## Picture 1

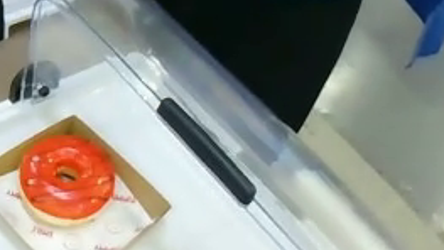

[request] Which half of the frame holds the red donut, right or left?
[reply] Left.
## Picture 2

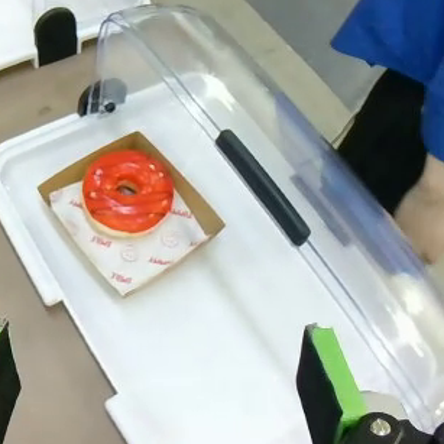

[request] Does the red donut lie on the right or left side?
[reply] Left.
